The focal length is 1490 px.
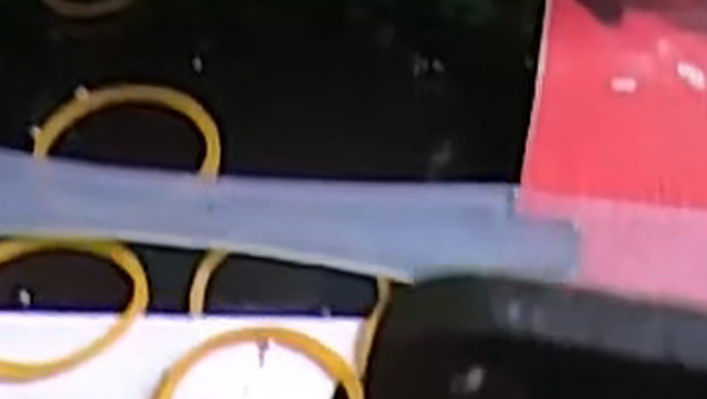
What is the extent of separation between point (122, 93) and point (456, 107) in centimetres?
5.7

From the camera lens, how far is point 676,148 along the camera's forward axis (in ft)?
0.765

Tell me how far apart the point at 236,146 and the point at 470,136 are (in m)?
0.038

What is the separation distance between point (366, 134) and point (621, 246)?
0.157ft

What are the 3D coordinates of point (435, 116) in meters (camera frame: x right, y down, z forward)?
(0.014, -0.014, 0.249)

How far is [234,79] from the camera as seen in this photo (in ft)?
0.834

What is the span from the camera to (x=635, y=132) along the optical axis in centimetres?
23.5

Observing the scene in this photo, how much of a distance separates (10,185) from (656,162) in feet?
0.337

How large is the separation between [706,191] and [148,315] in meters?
0.087

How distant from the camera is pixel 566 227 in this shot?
0.228 m

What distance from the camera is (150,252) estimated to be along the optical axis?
0.231 m

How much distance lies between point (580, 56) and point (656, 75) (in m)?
0.013

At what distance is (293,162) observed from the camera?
244 millimetres

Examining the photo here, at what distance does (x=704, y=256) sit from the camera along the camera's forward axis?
0.732 feet

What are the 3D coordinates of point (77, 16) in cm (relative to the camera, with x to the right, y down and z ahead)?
(-4.9, -3.2, 26.5)

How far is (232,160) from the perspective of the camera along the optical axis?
0.801ft

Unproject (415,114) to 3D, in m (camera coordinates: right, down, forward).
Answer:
(0.010, -0.014, 0.249)

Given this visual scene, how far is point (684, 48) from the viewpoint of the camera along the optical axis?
24.4 cm
